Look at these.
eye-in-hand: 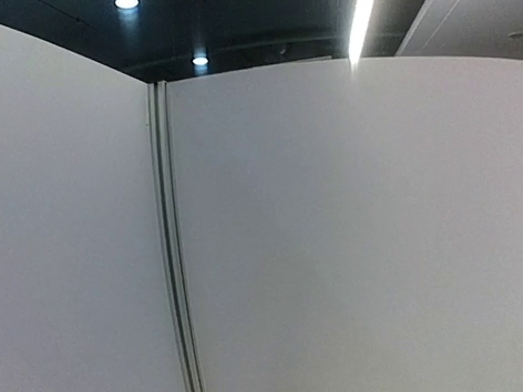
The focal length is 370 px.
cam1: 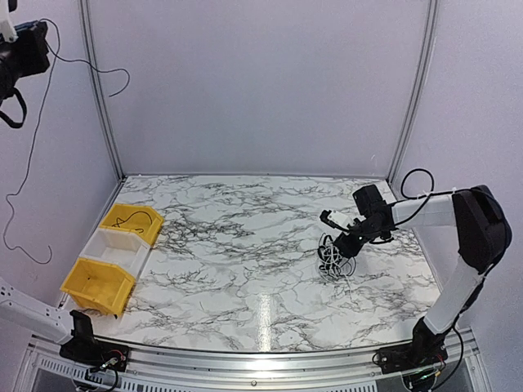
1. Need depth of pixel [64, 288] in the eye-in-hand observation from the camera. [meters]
0.404
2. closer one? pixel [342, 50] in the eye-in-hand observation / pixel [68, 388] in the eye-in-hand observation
pixel [68, 388] in the eye-in-hand observation
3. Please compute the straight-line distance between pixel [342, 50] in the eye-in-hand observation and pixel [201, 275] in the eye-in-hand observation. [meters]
3.517
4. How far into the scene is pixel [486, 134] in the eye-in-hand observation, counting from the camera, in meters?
0.595
